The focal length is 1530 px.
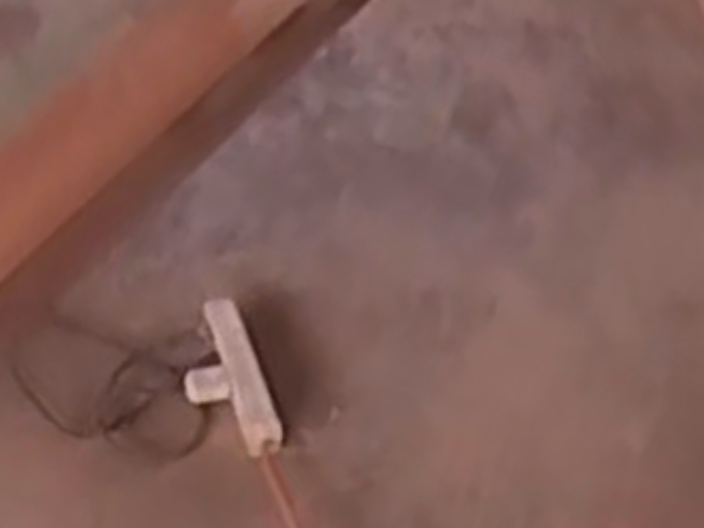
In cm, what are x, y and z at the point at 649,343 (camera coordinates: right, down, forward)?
(33.0, 8.9, 168.6)

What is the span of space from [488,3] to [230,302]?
25.32 inches

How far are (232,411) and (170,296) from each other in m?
0.142

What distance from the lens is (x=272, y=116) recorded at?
188.2 centimetres

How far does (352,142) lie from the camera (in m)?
1.870

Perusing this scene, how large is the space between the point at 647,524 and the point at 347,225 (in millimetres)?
480

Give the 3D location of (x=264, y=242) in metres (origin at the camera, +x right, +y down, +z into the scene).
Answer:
(-0.096, -0.024, 1.731)

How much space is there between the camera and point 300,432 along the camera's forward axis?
5.215ft

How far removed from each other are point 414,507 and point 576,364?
255 millimetres

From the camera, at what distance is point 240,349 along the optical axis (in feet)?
5.340

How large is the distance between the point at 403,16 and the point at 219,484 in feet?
2.448

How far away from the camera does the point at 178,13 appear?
1009 mm

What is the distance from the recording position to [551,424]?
1.627 metres

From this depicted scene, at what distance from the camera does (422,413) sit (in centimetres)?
162.1

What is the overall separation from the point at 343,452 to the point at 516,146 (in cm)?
48.1

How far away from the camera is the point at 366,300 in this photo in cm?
170.2

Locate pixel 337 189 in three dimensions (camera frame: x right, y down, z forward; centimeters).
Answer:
(-1.7, -8.6, 178.3)

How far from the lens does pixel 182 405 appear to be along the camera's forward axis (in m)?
1.598
